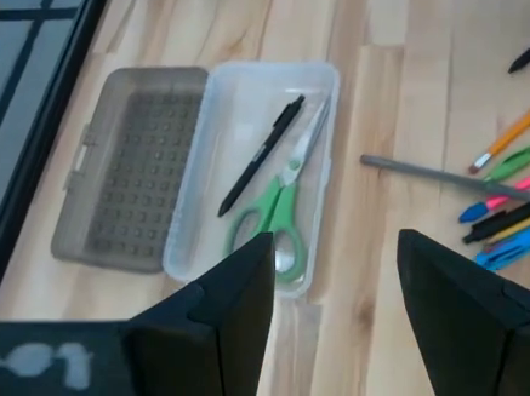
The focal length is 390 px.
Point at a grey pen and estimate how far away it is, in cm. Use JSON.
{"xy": [489, 188], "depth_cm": 32.0}
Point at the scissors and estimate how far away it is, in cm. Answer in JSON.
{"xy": [273, 206], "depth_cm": 36.1}
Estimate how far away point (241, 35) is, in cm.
45.3
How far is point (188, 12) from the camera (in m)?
0.486
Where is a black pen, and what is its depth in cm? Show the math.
Location: (292, 109)
Edges: (218, 214), (301, 96)
Size in pixels = sqrt((301 - 218)^2 + (214 - 96)^2) = 144 px
True size ≈ 14.1 cm
Depth = focal length * true size / size in pixels = 390 * 14.1 / 144 = 38.2 cm
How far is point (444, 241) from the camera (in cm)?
32.7
